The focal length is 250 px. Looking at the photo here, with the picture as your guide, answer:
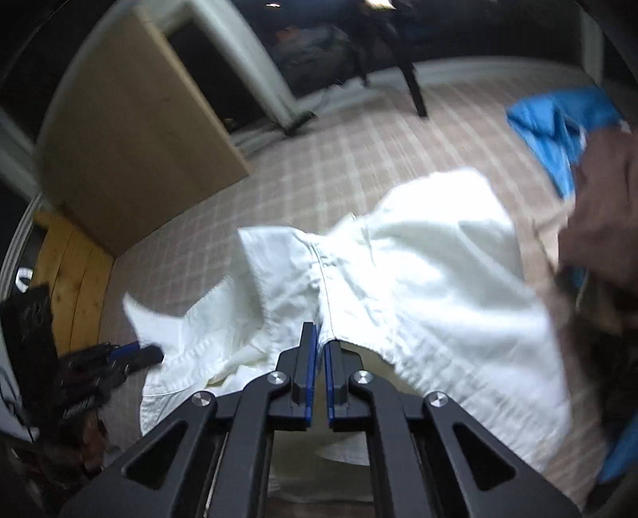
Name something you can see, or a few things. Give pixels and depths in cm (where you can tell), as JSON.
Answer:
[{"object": "crumpled white garment", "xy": [419, 279]}, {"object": "wooden board", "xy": [139, 139], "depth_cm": 31.9}, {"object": "blue garment", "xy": [558, 127]}]

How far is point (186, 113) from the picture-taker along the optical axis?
0.980 feet

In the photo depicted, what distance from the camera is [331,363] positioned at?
0.288 feet

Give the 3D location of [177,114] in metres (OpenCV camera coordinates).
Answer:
(-0.234, -0.251, 0.297)

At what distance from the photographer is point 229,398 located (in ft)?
0.229

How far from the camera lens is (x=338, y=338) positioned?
0.109 metres

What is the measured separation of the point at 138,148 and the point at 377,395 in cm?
52.0

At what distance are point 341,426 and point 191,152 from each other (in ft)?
1.495

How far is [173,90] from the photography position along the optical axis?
261mm

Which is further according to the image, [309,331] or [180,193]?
[180,193]

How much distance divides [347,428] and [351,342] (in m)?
0.048

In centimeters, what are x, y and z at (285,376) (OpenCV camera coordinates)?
(-1.2, 3.8, 7.8)

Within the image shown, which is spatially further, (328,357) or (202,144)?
(202,144)

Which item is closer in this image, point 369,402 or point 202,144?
point 369,402

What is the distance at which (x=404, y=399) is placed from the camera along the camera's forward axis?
0.225ft

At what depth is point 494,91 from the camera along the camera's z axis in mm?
262

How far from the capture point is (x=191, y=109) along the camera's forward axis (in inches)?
11.60

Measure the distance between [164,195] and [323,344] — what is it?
499 mm
